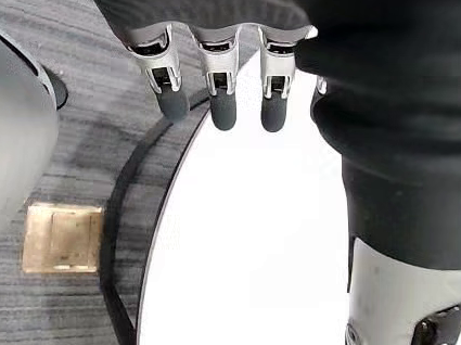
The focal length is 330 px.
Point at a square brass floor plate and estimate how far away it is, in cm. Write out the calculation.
Position in the image: (62, 232)
Edges: (59, 272), (64, 205)
Size in the image = sqrt((64 - 59)^2 + (272 - 205)^2) = 67 px
Real size ≈ 10.8 cm
Depth = focal length * real size / size in the image = 330 * 10.8 / 67 = 53.2 cm
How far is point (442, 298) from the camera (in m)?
0.072
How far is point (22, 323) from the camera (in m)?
0.508
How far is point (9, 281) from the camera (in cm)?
50.0
